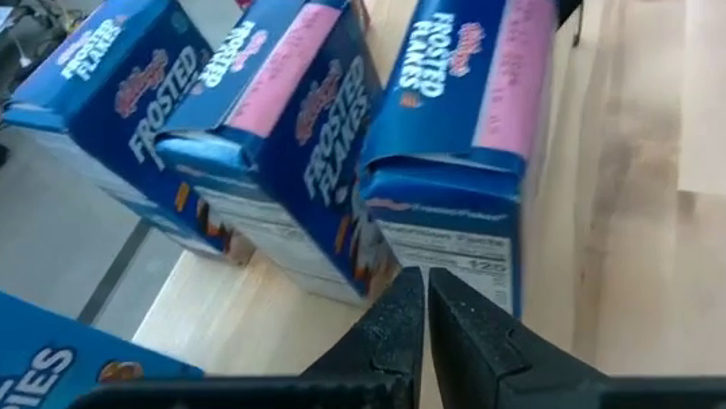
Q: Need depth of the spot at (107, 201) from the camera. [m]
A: roughly 1.699 m
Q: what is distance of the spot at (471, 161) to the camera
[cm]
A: roughly 9.4 cm
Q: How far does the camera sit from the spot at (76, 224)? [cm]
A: roughly 168.9 cm
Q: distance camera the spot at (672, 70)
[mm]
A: roughly 286 mm
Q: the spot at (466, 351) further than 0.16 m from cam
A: no
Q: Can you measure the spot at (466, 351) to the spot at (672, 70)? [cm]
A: roughly 31.3 cm
